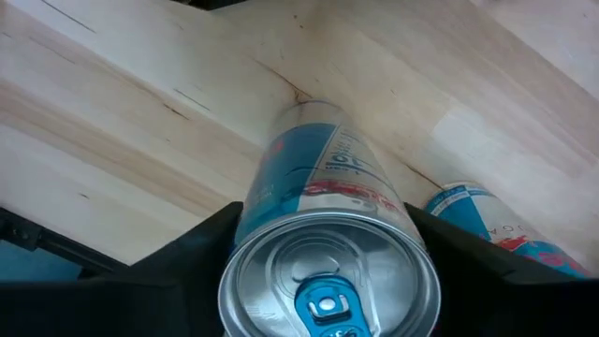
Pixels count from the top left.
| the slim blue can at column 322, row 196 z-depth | 7.4 centimeters. |
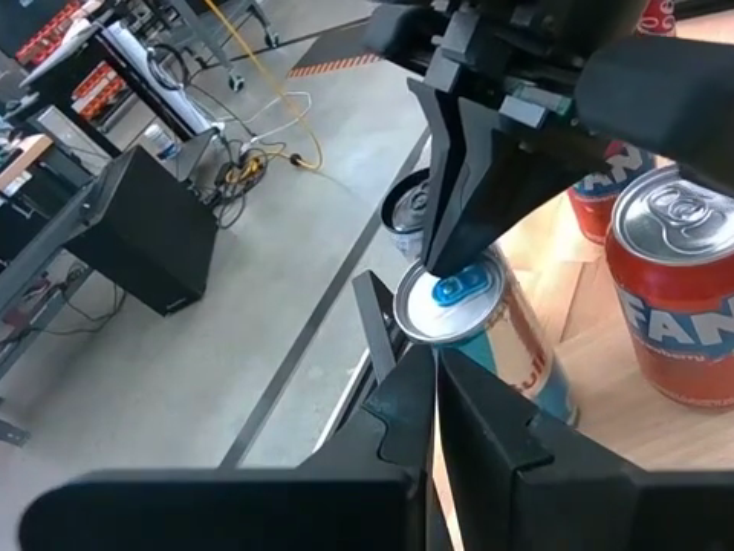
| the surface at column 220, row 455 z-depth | 169.5 centimeters. |
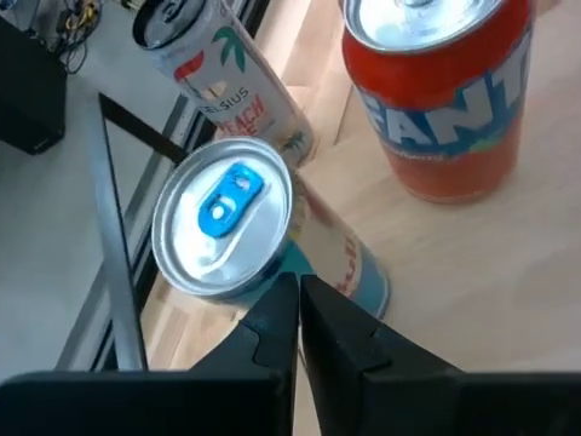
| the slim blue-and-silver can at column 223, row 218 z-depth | 11.6 centimeters. |
